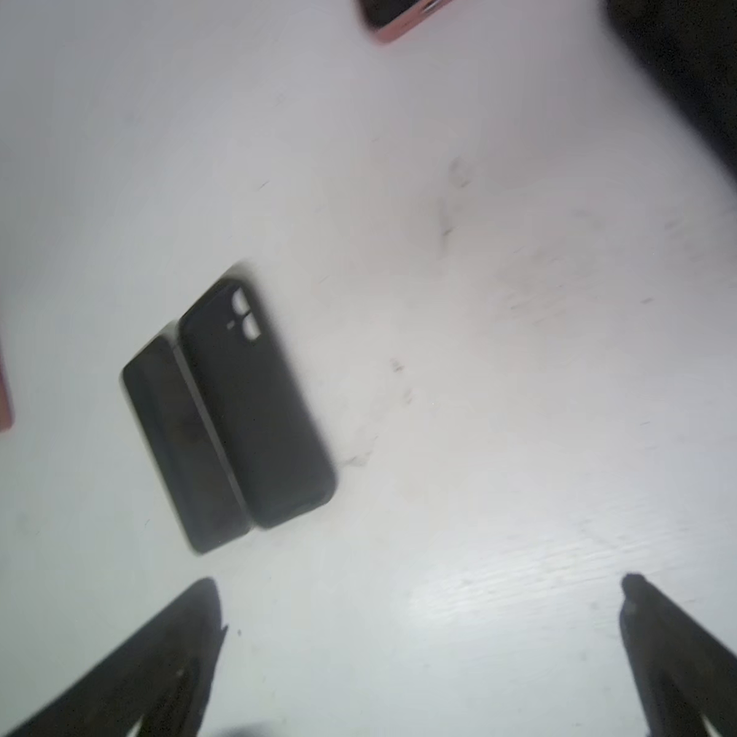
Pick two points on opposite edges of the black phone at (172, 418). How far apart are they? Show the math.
Actual size ≈ 14.6 cm
Edge pixels: (143, 349), (225, 542)
Apparent size = √((225 − 143)² + (542 − 349)²) = 210 px
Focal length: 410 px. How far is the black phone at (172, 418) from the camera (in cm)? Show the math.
Distance from the camera = focal length × actual size / apparent size = 410 × 14.6 / 210 = 28.5 cm
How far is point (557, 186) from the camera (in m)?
0.194
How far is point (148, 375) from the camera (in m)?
0.309
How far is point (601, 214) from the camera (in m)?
0.188
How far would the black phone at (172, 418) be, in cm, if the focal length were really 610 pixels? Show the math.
Distance from the camera = focal length × actual size / apparent size = 610 × 14.6 / 210 = 42.4 cm
